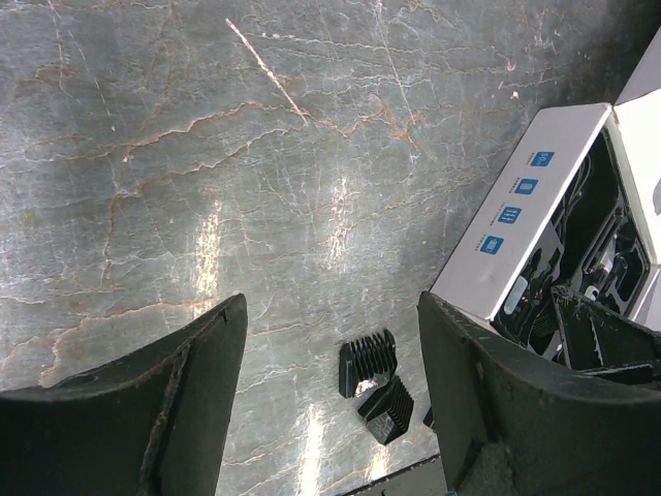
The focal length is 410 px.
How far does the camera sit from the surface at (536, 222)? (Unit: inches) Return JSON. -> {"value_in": 12.0}
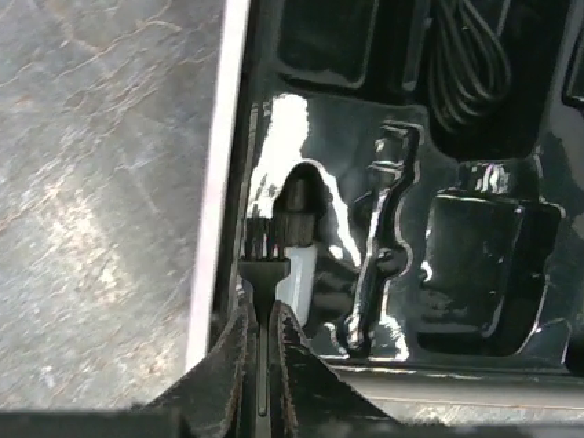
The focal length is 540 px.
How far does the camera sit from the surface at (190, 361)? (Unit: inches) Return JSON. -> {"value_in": 7.1}
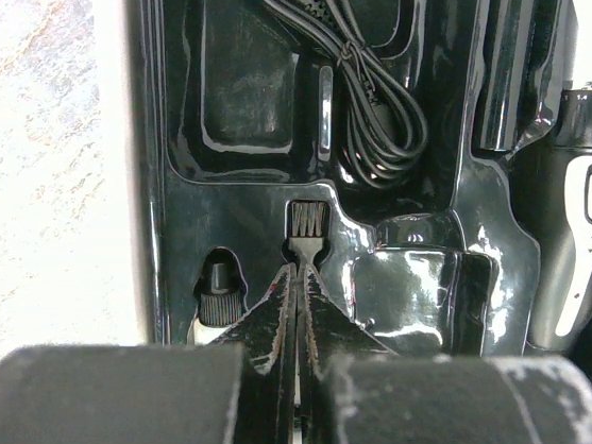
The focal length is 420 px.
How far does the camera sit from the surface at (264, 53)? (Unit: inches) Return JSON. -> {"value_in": 6.7}
